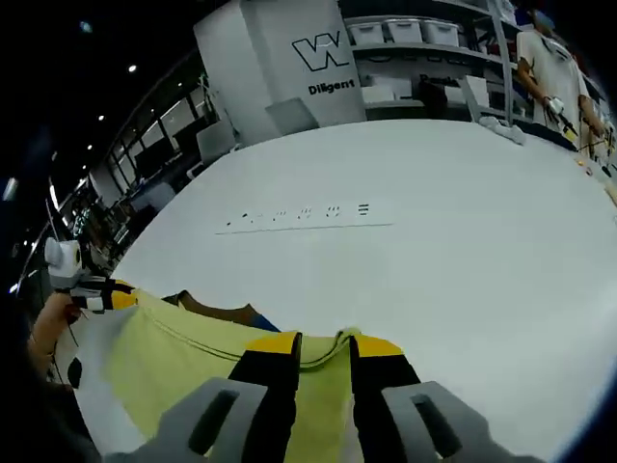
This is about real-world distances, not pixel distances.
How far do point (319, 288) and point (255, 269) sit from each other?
3.58 inches

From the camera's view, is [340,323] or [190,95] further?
[190,95]

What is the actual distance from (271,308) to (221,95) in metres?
2.601

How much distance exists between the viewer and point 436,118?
1.302 m

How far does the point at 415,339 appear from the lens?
140 mm

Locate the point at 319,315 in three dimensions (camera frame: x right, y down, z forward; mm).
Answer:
(0, 69, 179)

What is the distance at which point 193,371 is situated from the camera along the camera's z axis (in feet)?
0.479

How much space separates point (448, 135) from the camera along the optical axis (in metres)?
0.446

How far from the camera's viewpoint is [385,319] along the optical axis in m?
0.160

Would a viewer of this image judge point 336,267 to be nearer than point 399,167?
Yes

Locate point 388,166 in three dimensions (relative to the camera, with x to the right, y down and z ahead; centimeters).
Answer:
(13.4, -14.5, 35.9)

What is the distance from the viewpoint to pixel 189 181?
1762 millimetres

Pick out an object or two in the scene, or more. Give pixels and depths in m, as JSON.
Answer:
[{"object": "table", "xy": [463, 222], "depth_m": 0.212}, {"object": "garment", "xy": [183, 362], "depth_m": 0.155}]

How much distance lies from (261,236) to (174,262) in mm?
191

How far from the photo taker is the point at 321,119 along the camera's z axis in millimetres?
2109

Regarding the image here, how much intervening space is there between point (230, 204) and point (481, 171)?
0.527 metres

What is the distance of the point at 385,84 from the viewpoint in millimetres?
1426

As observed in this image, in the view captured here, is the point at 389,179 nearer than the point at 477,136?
Yes
